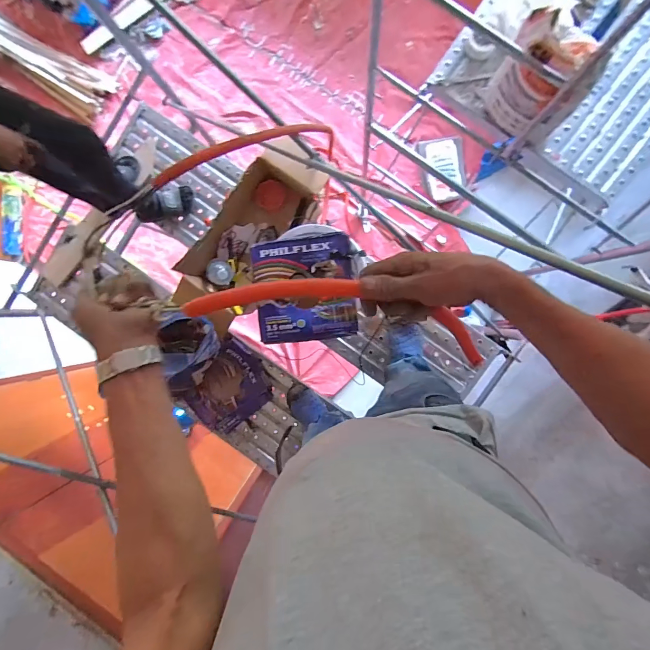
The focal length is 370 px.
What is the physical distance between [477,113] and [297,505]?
5.131 feet

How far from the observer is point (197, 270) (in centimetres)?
137.2

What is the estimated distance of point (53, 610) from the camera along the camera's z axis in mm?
1489

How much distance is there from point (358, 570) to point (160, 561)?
19.8 centimetres

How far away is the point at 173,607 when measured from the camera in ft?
1.022

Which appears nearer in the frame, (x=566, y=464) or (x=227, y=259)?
(x=227, y=259)

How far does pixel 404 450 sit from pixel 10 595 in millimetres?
1921

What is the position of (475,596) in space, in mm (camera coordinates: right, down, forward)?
(82, 148, 200)

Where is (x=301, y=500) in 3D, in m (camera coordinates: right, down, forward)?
(-0.021, 0.156, 0.327)

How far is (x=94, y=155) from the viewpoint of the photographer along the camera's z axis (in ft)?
3.669

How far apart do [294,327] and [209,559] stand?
680mm

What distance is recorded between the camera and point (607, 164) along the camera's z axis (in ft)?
4.439

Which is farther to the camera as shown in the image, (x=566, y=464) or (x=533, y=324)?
(x=566, y=464)

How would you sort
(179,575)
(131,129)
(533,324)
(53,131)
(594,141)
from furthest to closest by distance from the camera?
(131,129) > (594,141) > (53,131) > (533,324) > (179,575)

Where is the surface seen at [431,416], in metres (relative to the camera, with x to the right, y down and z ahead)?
(0.149, 0.129, 0.515)

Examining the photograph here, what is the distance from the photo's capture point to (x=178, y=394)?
1.417m

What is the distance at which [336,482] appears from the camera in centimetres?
32.6

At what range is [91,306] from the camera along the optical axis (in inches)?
15.63

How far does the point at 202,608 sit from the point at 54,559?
185.2 centimetres

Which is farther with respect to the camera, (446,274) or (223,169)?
(223,169)

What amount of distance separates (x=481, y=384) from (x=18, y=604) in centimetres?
199.2

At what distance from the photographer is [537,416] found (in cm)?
215.0

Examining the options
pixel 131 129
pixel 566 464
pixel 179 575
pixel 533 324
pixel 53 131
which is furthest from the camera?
pixel 566 464
